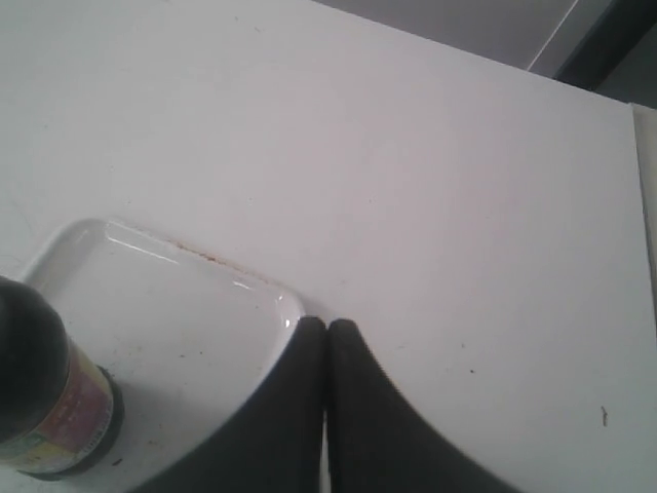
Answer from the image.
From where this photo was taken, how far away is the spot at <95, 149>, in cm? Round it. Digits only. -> 42
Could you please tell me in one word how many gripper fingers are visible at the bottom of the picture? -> Two.
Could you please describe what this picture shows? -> A dark, rounded container with a colorful label is at the left by a white tray on a pale surface, with a black gripper at the bottom.
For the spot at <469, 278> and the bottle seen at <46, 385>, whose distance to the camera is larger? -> spot at <469, 278>
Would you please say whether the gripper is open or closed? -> The gripper is closed.
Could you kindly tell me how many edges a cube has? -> A cube has twelve edges.
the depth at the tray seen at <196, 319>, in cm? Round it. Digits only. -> 36
